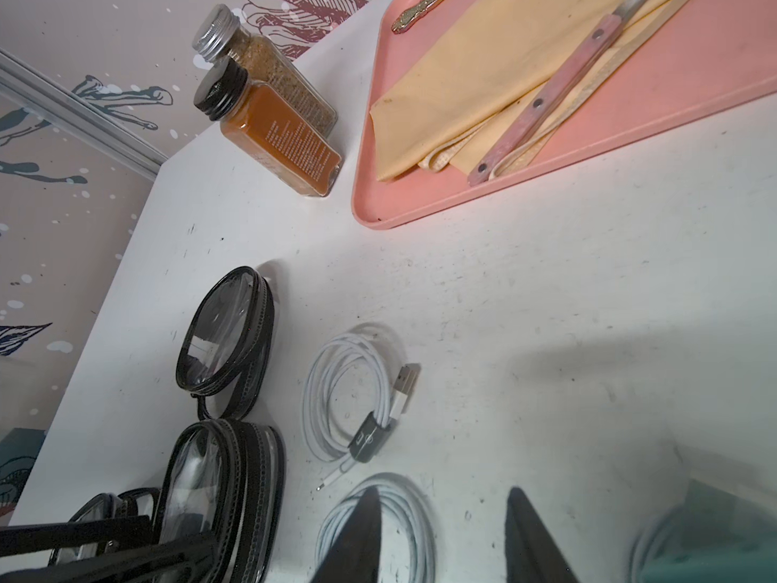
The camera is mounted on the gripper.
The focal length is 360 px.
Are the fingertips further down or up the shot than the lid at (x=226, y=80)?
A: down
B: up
A
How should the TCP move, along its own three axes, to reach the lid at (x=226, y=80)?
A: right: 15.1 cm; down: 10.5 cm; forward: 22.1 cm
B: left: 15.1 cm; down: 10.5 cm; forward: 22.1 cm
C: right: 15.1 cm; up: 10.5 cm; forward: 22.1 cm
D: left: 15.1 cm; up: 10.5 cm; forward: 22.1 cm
D
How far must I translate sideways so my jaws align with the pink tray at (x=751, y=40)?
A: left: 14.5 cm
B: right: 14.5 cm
B
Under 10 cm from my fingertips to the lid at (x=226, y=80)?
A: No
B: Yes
A
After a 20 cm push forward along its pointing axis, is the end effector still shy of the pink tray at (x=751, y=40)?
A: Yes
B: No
B
